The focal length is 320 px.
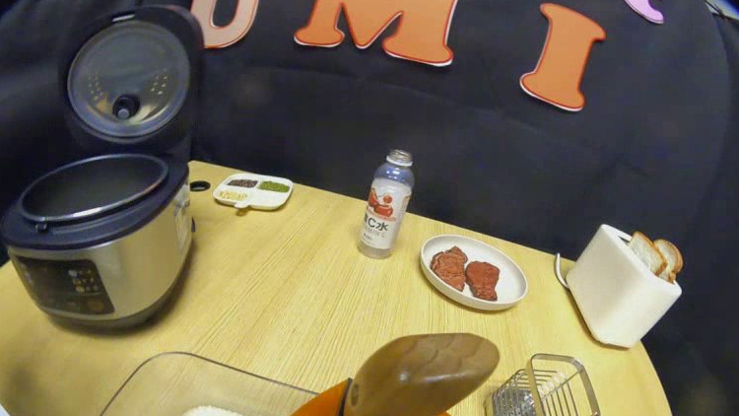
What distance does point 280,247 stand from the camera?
51.2 centimetres

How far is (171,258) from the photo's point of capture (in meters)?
0.301

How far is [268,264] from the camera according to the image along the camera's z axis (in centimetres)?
46.1

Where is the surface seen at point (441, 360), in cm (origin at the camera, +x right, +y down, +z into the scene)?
(1.9, 4.4, 7.2)

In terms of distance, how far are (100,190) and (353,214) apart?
1.641ft

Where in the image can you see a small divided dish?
(252,191)

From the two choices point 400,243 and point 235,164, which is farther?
point 235,164

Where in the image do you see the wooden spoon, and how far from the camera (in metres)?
(418, 387), 0.067 metres

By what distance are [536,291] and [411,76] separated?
22.44 inches

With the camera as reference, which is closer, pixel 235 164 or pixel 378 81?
pixel 378 81

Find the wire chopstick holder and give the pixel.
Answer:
(546, 402)

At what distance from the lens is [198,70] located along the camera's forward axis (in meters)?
0.313

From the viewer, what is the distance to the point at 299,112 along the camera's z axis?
0.736m

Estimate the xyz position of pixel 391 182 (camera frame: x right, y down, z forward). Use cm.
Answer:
(3.4, -4.4, 48.6)

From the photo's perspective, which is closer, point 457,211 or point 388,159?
point 388,159

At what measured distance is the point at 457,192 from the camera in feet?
2.430

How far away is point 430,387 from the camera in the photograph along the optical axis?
0.066 metres

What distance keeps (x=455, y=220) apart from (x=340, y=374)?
56.0 cm

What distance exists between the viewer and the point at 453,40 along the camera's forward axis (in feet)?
1.934

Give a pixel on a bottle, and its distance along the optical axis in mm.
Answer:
[385,205], 493 mm

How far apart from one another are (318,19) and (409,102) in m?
0.321

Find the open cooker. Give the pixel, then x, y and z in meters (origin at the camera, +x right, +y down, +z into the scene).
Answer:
[102, 230], at (-0.229, 0.012, 0.199)
